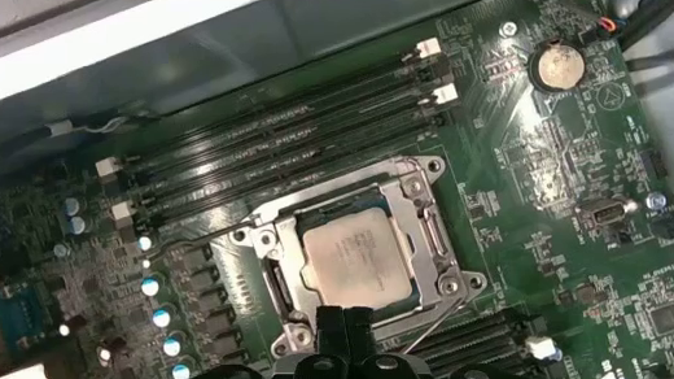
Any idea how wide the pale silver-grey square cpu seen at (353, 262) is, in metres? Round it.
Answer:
0.04 m.
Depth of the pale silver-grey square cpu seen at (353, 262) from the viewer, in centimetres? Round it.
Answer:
23 cm.
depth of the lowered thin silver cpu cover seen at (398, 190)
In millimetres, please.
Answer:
226 mm.
